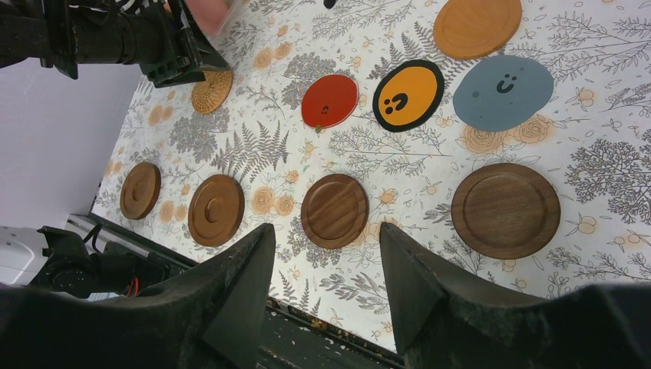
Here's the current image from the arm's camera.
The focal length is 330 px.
- farther one between the ringed mid-brown coaster near 505,200 and the dark wooden coaster near 216,214: the dark wooden coaster
- the orange black-rimmed coaster near 408,96 z distance from camera: 15.2 in
- the orange black-rimmed coaster near 408,96 width across: 3.6 in
